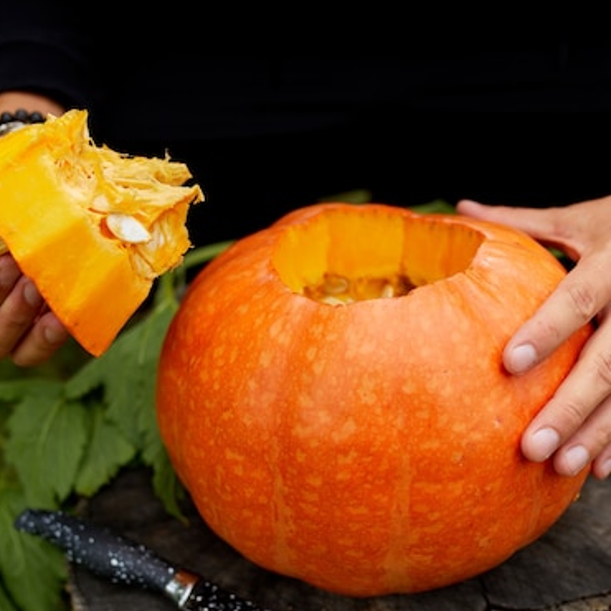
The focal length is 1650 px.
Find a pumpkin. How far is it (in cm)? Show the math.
Pixel: (364, 398)
Edge pixels: (165, 342), (585, 471)
Span in the image = √((585 − 165)² + (471 − 342)²) = 439 px
True span ≈ 22.4 cm
Distance = focal length × true span ÷ span in the image = 1650 × 22.4 ÷ 439 = 84.2 cm
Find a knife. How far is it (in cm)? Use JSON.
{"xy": [200, 595], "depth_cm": 88.8}
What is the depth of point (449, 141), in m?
1.16
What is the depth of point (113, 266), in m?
0.78
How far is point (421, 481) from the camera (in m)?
0.83
